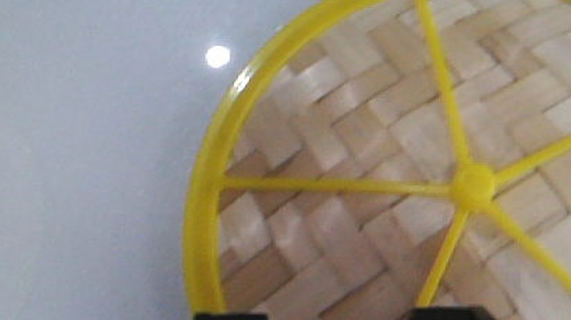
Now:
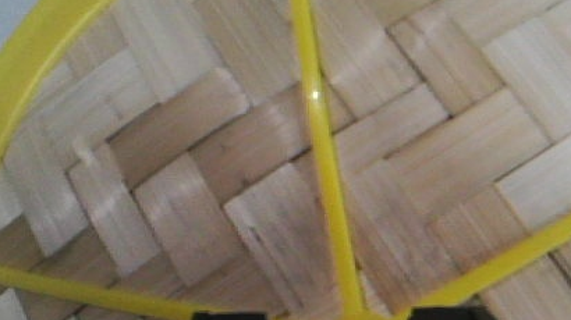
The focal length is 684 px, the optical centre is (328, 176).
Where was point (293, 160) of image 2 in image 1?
[428, 102]
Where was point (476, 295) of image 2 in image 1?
[537, 167]
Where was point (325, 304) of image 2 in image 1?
[451, 172]
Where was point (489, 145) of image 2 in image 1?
[537, 95]
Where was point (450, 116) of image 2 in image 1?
[515, 79]
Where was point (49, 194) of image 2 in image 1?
[278, 133]
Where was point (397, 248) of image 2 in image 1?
[490, 143]
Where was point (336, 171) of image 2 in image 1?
[453, 106]
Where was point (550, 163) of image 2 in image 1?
out of view
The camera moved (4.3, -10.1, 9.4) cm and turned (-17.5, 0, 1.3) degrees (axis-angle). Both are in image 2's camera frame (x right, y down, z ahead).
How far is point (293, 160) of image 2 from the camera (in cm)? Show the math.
Same point in image 1: (428, 102)
Lens distortion: small
With the camera's turn undone = (428, 102) rotated by (17.5, 0, -1.3) degrees = (432, -126)
Shift in y = -126 - 160 = -286 px
Pixels from centre = -126 - 176 = -302 px
Depth = (focal length * move down - pixels from centre * move ahead) / shift = (684 * (-10.1) - (-302) * 9.4) / (-286) = (-6908.4 - (-2838.8)) / (-286) = -4069.6 / (-286) = 14.2 cm
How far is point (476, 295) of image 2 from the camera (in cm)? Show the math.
Same point in image 1: (537, 167)
Lens distortion: small
With the camera's turn undone = (537, 167) rotated by (17.5, 0, -1.3) degrees = (546, -55)
Shift in y = -55 - 295 = -350 px
Pixels from centre = -55 - 176 = -231 px
Depth = (focal length * move down - pixels from centre * move ahead) / shift = (684 * (-10.1) - (-231) * 9.4) / (-350) = (-6908.4 - (-2171.4)) / (-350) = -4737 / (-350) = 13.5 cm
